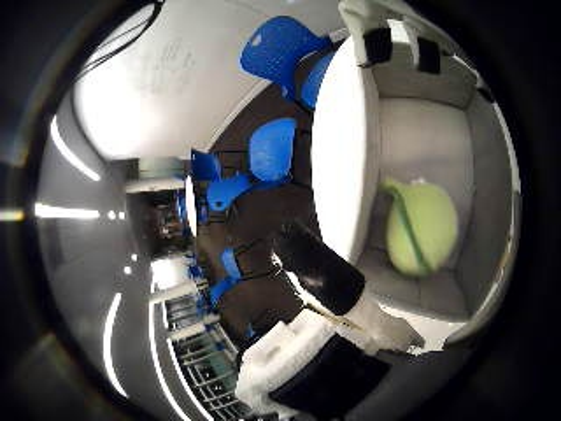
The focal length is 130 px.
Prompt: Is the spot at (279, 193) more remote from the camera than the spot at (184, 267)? Reply YES or NO.
Response: NO

Prompt: Tell me how far into the scene the spot at (286, 311) sits, measured from the camera. No need to be exact.
Response: 1.6m

Prompt: Taking 0.34m as the threshold, is the spot at (365, 256) beyond it from the camera? Reply YES or NO.
Response: NO

Prompt: Between the spot at (305, 160) and the spot at (365, 256), how far is it? No need to be exact.
Response: 1.3m

Prompt: Which one's further back, the spot at (328, 221) or the spot at (284, 304)?
Response: The spot at (284, 304)

Prompt: what depth is the spot at (305, 160) at
No need to be exact.
Response: 1.3m

